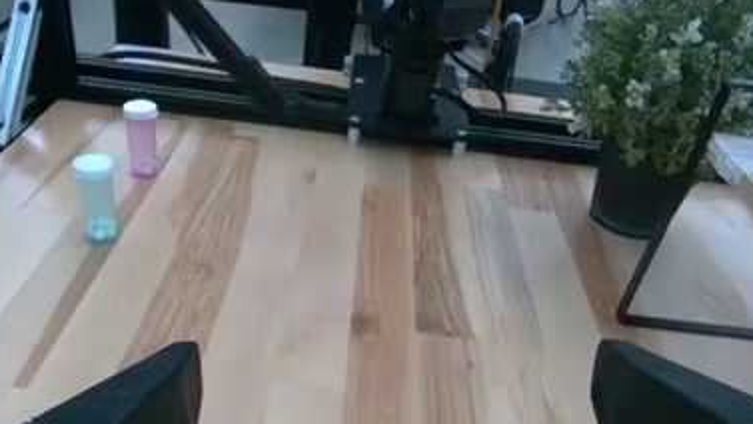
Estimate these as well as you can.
Suppose you drive the end effector forward by 500 mm. Would you still come up short of the cap at pixel [94, 165]? (yes/no)
Answer:
no
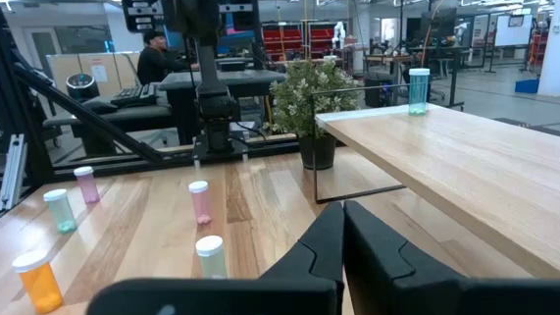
Suppose you drive the end effector forward by 300 mm. Would you still come up short of the small orange bottle at pixel [31, 266]? (yes/no)
Answer:
no
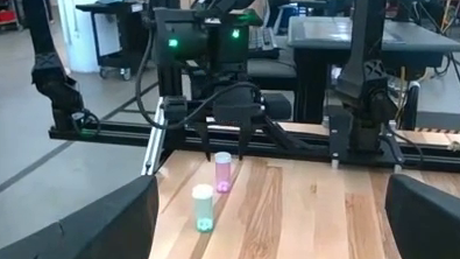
Suppose you drive the end effector forward by 200 mm. Would you still come up short of the white cap at pixel [204, 189]? (yes/no)
Answer:
yes
